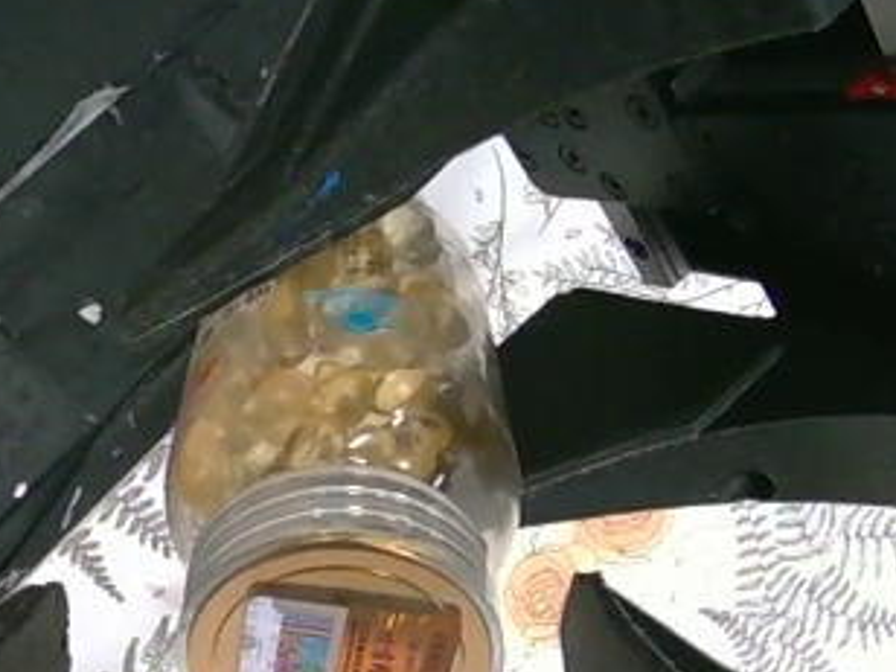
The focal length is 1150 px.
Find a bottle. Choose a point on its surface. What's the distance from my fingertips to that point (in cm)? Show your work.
Where the fingertips would meet: pixel (316, 611), depth ≈ 14.9 cm
Bottle: pixel (341, 493), depth ≈ 13.4 cm
Forward = object depth - fingertip depth = 13.4 - 14.9 = -1.5 cm
Right of the fingertips ≈ 0.3 cm
Down from the fingertips ≈ -1.6 cm
Distance = √(forward² + right² + down²) = √((-1.5)² + 0.3² + (-1.6)²) = 2.2 cm
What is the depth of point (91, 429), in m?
0.311
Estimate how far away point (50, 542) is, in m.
0.304
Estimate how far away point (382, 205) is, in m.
0.160
